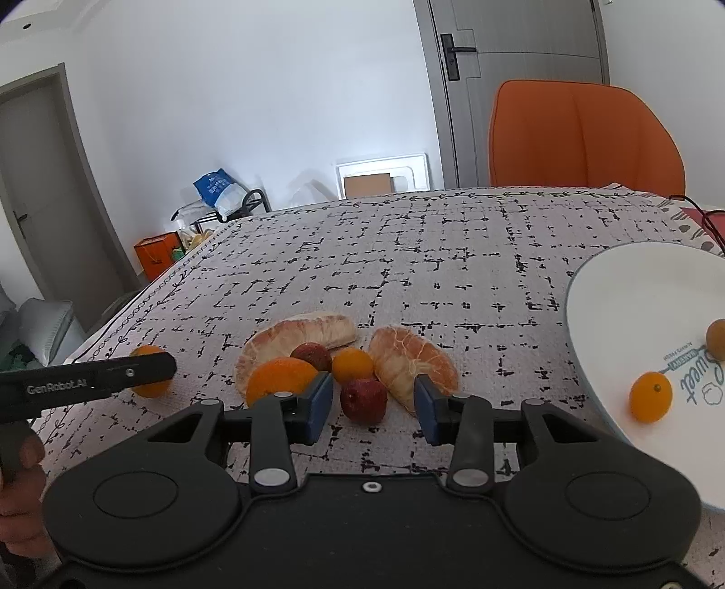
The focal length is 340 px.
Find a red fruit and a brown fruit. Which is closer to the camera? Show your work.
Red fruit: pixel (363, 397), depth ≈ 16.2 cm
Brown fruit: pixel (316, 354), depth ≈ 19.1 cm
Depths: 16.2 < 19.1
Closer: red fruit
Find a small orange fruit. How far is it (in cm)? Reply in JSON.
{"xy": [277, 375], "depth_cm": 16.2}
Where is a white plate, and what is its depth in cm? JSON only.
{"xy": [643, 305], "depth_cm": 17.1}
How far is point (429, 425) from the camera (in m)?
0.10
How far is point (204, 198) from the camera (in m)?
1.67
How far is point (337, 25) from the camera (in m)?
1.21
